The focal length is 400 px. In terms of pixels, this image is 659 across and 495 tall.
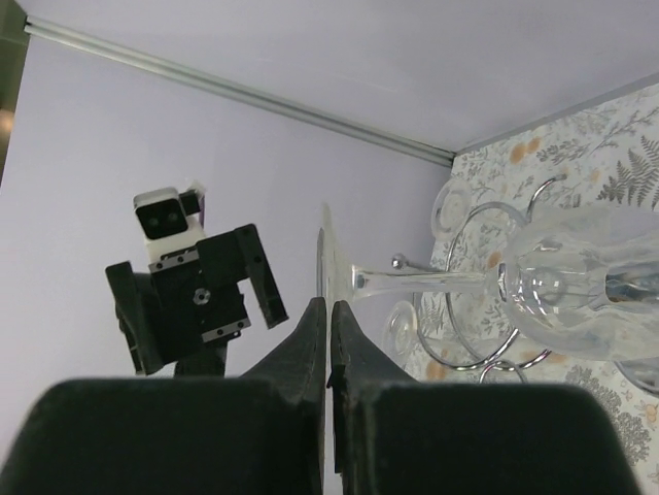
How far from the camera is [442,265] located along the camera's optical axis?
89.3 centimetres

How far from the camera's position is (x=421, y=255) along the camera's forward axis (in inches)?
39.99

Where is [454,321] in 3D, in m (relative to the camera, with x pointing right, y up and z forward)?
(0.227, -0.129, 0.753)

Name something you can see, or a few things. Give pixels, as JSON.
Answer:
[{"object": "bowl", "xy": [577, 289]}]

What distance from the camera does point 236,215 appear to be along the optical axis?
2.993ft

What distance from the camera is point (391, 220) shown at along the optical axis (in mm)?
995

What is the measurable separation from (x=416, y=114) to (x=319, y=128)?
0.791 ft

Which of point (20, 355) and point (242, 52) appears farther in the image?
point (20, 355)

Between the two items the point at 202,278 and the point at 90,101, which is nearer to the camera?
the point at 202,278

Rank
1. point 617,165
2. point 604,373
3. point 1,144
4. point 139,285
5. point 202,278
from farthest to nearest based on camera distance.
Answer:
point 1,144
point 617,165
point 604,373
point 202,278
point 139,285

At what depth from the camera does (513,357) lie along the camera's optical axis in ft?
2.024

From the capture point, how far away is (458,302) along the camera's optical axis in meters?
0.795

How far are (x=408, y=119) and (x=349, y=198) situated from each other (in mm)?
228

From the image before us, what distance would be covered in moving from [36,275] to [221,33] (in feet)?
2.021

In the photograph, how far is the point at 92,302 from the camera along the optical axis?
852mm

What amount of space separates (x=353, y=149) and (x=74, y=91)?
60.5cm

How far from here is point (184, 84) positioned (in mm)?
868

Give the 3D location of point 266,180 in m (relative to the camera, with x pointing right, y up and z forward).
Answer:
(-0.153, 0.163, 0.924)
